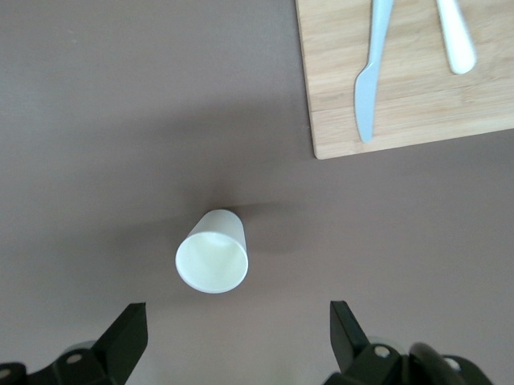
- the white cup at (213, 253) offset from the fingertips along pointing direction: 221 millimetres
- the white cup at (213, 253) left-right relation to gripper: left
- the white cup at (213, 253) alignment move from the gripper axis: left: 44 millimetres, then down: 40 millimetres
